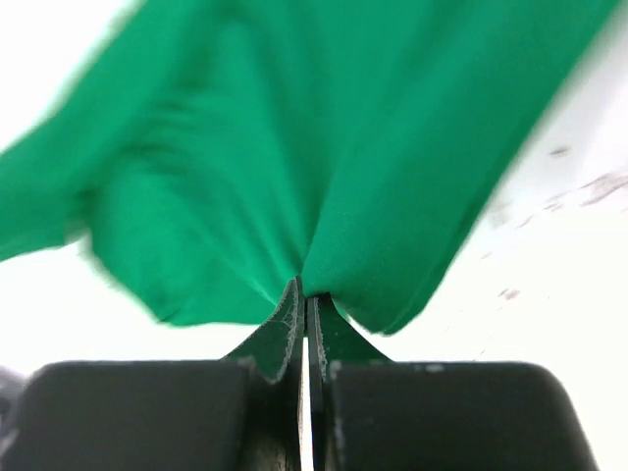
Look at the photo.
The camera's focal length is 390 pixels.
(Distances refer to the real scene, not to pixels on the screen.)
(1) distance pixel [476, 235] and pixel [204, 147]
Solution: roughly 19.0 cm
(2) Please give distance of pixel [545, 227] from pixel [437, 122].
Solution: roughly 8.1 cm
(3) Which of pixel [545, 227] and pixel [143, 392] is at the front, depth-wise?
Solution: pixel [143, 392]
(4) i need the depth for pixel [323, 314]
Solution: roughly 10.6 cm
